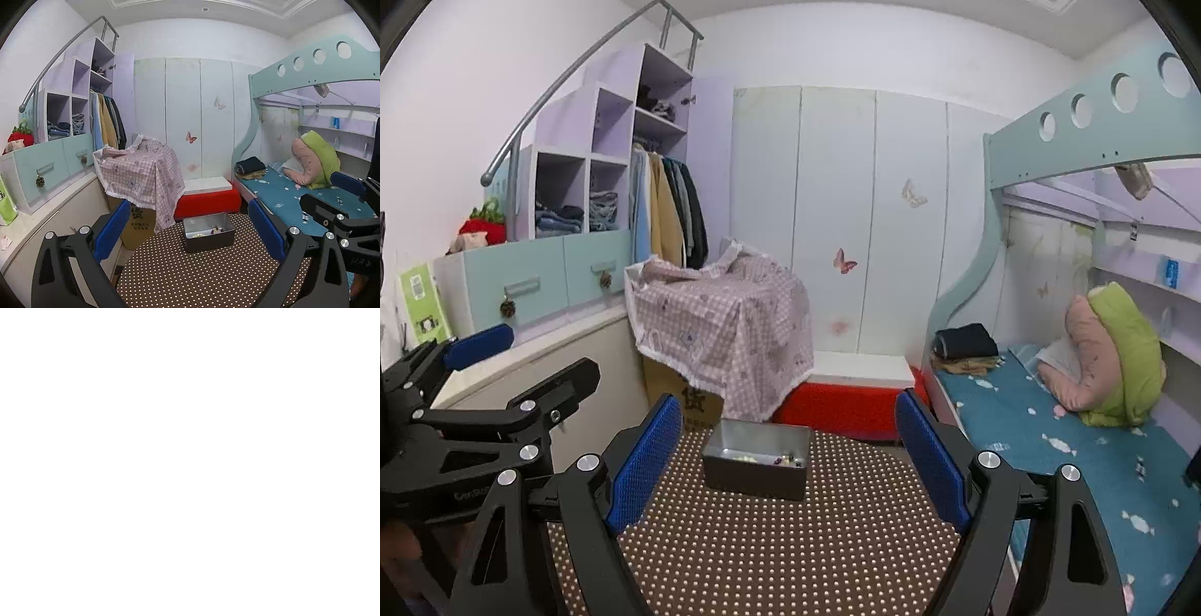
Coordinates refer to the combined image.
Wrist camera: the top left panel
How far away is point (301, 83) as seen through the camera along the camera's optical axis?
0.766 m

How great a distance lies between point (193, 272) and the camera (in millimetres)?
299

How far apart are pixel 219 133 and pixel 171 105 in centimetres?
64.8

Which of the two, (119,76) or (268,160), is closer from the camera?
(119,76)

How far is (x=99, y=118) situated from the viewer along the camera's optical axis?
981 mm

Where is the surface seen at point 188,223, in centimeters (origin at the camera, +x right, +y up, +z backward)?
(-0.9, -20.6, -44.3)

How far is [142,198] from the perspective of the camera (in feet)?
2.940

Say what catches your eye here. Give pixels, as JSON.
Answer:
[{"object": "ceiling", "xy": [204, 9]}]

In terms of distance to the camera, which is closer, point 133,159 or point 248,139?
point 133,159

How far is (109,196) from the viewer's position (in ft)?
3.167

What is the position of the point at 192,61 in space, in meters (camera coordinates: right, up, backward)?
(0.019, 1.153, -1.459)

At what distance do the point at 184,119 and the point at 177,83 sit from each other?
0.432 metres

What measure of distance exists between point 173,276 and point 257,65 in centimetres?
222.2

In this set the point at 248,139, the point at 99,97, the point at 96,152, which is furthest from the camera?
the point at 248,139

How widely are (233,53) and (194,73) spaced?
631 millimetres

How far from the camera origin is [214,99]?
159.5 cm

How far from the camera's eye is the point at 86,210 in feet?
2.244

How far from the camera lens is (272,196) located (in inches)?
44.28
